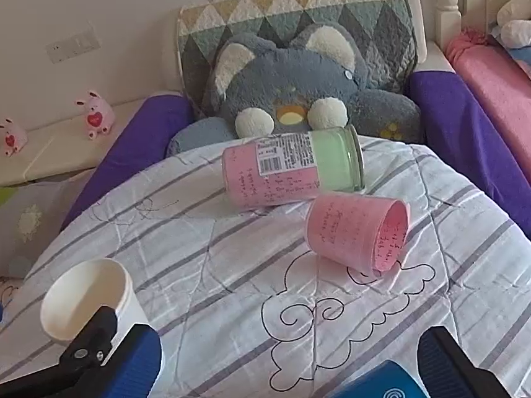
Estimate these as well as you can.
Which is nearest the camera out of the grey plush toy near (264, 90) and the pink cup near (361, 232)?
It looks like the pink cup is nearer.
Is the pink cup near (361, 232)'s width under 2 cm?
no
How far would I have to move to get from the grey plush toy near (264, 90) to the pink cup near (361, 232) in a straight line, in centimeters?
roughly 71.0 cm
